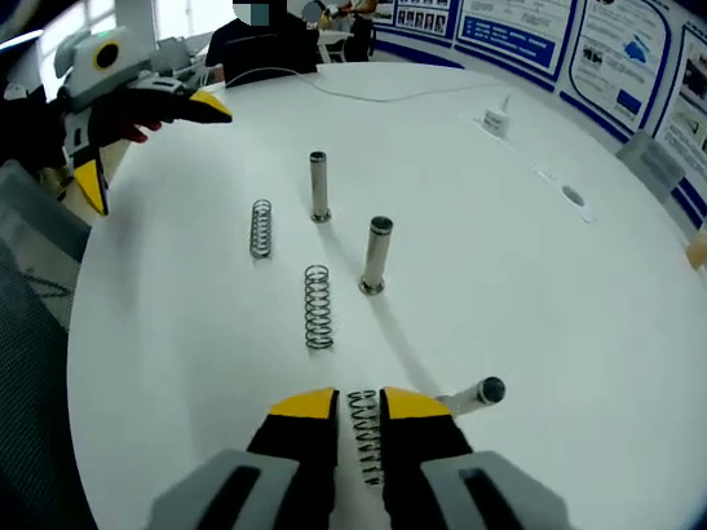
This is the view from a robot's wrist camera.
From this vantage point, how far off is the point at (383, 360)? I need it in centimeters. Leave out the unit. 15
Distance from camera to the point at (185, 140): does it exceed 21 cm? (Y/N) Y.
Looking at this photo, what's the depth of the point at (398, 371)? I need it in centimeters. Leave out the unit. 15
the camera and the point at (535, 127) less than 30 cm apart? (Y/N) N.
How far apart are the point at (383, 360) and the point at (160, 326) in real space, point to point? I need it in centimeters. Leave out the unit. 15
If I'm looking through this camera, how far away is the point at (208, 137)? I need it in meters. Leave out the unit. 0.32
